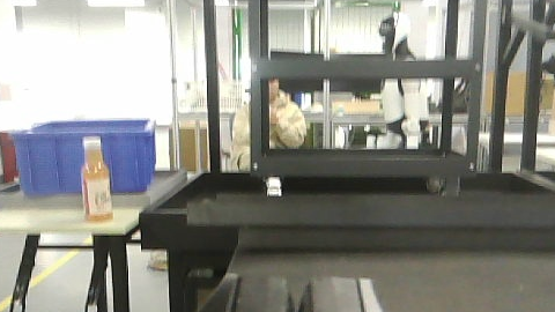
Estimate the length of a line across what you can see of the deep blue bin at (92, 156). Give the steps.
Actual size ≈ 31.6 cm
Endpoints: (17, 159), (154, 155)
Size in the image = √((154 - 17)² + (159 - 155)²) = 137 px
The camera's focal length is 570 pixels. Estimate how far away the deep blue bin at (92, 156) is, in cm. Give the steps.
Depth = focal length × actual size / size in the image = 570 × 31.6 / 137 = 131.5 cm
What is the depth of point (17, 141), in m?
1.36
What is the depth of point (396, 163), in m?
1.55
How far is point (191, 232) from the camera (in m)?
1.26
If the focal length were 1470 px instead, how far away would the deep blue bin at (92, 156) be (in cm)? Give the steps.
Depth = focal length × actual size / size in the image = 1470 × 31.6 / 137 = 339.1 cm
